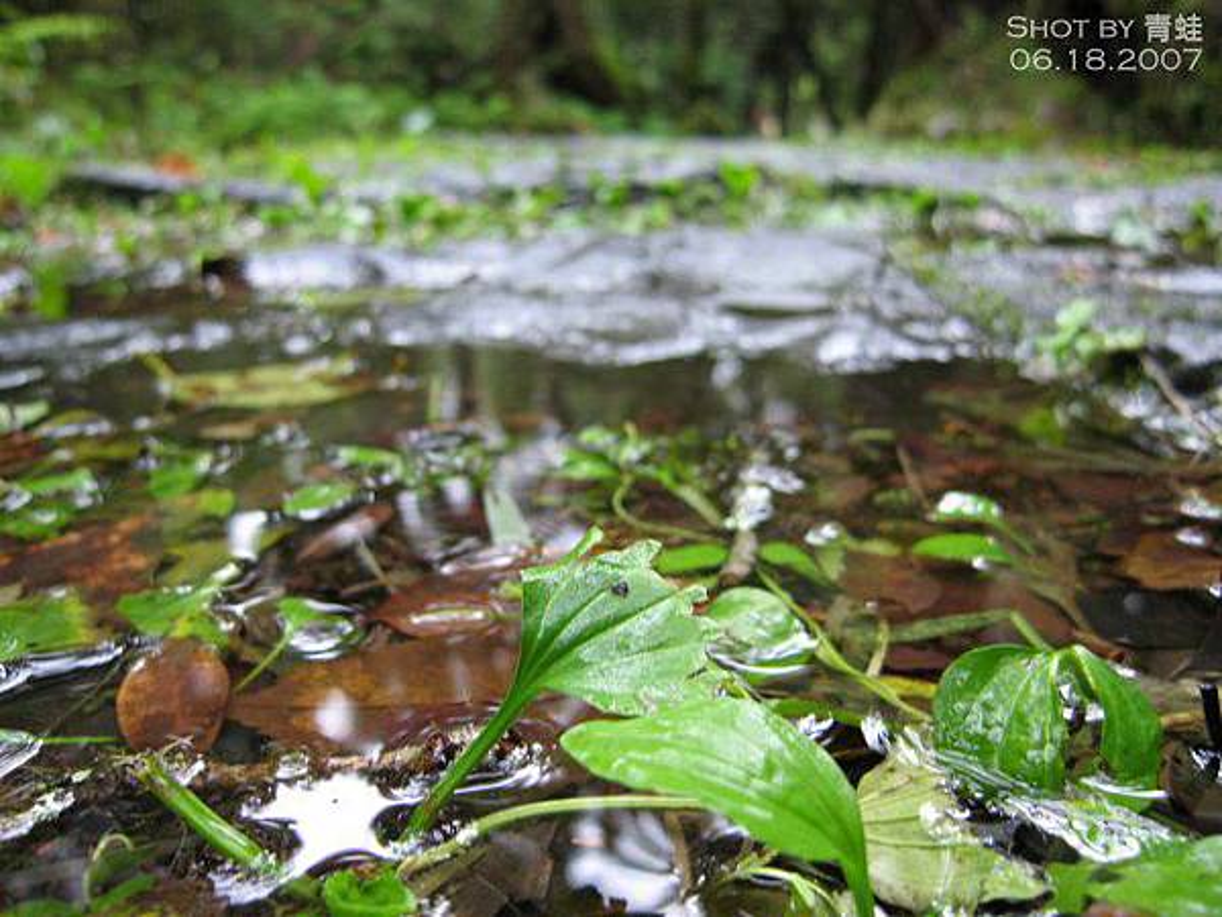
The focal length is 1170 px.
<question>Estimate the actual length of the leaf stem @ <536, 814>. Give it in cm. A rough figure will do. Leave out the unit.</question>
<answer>5</answer>
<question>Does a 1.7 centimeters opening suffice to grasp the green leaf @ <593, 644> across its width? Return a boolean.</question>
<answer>False</answer>
